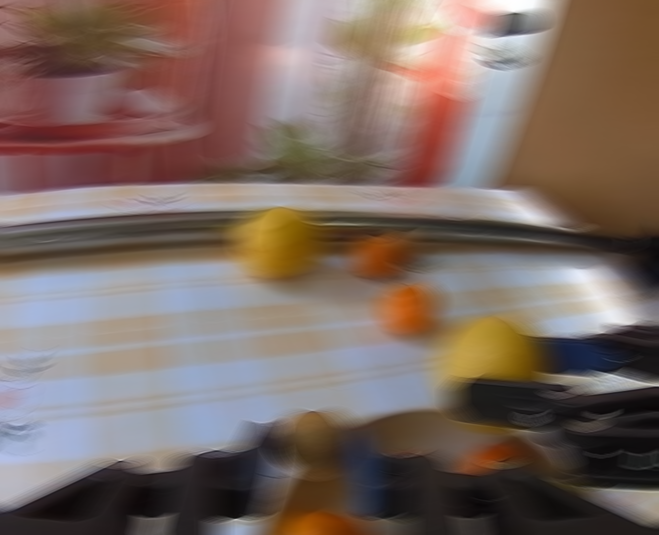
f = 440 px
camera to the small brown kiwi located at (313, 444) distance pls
125 mm.

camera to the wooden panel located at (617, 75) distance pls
571 mm.

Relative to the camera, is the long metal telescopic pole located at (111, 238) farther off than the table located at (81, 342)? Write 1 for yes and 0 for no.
1

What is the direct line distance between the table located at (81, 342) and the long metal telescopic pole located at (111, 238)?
101 mm.

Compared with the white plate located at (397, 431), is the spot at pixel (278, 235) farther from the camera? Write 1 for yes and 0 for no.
1

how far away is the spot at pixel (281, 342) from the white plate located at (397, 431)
101 mm.

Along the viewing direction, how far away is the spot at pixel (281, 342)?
284 mm.

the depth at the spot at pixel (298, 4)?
628 mm.

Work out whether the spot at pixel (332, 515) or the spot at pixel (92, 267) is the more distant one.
The spot at pixel (92, 267).

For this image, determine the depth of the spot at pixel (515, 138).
713 mm.

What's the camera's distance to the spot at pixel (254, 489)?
94 mm.

